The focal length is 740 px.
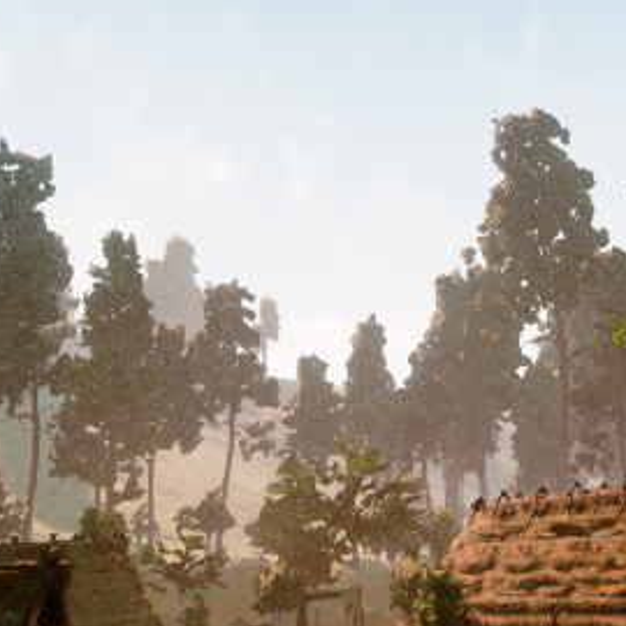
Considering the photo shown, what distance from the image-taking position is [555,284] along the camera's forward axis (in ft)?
249

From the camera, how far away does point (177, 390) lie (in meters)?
82.3

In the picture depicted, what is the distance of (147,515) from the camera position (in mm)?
83191

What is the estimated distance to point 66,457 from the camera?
75489mm

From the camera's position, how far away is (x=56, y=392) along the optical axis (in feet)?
234

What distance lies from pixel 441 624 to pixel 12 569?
506 inches

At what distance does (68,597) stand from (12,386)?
39534mm

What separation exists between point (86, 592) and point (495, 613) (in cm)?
2103

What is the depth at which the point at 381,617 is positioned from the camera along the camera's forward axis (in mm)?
59559

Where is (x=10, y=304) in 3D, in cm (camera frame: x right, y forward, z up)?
(-2606, 7557, 29)

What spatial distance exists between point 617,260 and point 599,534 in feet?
183

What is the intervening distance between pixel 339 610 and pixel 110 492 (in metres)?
23.9

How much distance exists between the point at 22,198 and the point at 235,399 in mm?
29745

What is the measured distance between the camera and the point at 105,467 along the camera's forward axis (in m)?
80.2

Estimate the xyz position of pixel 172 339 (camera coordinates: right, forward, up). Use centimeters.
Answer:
(-1379, 8456, -326)

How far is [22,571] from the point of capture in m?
17.4

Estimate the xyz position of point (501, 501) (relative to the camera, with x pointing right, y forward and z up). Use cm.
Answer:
(802, 2991, -805)

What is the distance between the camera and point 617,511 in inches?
990
